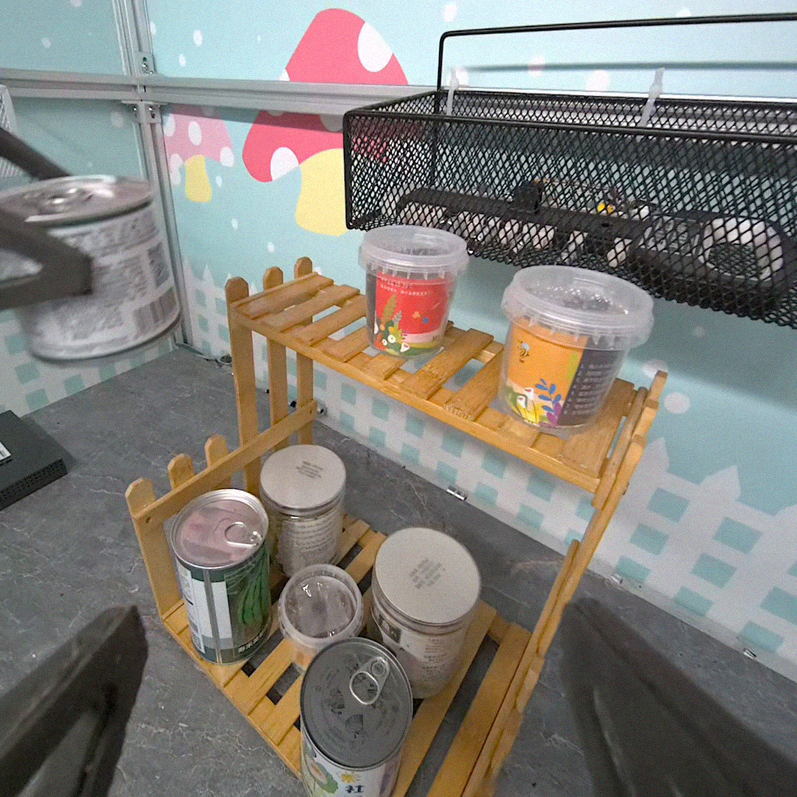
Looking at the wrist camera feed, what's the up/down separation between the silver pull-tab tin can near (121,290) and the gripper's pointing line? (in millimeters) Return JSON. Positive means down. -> {"down_mm": -35}
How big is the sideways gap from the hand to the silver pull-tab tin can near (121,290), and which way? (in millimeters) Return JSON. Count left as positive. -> {"left_mm": 102}
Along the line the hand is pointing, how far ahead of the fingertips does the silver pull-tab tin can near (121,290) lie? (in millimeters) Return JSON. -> {"result_mm": 130}
